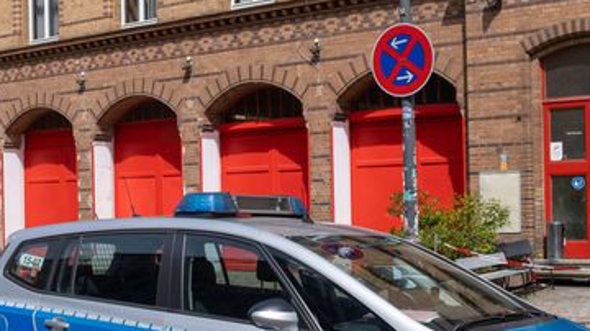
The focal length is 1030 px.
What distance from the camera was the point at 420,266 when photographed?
5.99 m

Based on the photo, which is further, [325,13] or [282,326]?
[325,13]

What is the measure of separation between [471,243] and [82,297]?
29.9ft

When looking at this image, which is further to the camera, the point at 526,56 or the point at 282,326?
the point at 526,56

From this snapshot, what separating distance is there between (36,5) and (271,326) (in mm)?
18585

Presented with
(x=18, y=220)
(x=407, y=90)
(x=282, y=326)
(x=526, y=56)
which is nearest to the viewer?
(x=282, y=326)

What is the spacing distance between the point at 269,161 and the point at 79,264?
41.9 feet

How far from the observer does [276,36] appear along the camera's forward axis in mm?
18121

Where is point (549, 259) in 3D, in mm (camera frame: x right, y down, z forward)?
(3664, 1360, 15009)

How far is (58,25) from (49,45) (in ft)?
1.66

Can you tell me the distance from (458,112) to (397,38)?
7.84 meters

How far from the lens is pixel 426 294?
5522 mm

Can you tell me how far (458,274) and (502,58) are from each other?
987cm

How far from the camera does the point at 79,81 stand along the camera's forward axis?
21078 millimetres

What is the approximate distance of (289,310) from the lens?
514cm

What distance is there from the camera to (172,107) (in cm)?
1966

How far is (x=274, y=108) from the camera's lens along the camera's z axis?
19055 mm

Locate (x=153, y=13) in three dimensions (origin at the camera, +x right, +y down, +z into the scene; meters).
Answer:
(-2.81, -3.00, 20.26)

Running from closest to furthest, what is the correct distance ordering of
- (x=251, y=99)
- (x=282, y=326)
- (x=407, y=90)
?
(x=282, y=326) → (x=407, y=90) → (x=251, y=99)

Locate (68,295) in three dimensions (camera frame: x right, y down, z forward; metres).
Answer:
(-1.40, 0.80, 6.27)

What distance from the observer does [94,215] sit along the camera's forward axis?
21238 millimetres

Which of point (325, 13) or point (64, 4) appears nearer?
point (325, 13)

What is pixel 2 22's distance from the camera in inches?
884
